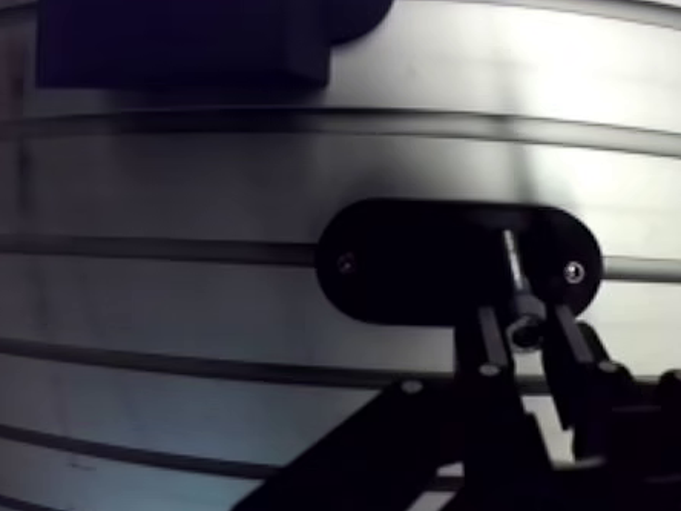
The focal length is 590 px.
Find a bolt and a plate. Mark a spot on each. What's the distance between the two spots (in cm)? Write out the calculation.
Bolt: pixel (511, 260), depth ≈ 19.2 cm
Plate: pixel (416, 264), depth ≈ 20.4 cm
Offset in the image plane ≈ 3.1 cm
Depth offset = 20.4 - 19.2 = 1.2 cm
Distance = √(offset in the image plane² + depth offset²) = √(3.1² + 1.2²) = 3.3 cm
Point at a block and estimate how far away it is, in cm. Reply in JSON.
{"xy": [178, 36], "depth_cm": 12.9}
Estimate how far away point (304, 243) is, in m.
0.217
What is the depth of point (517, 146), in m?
0.207
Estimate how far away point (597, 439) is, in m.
0.123
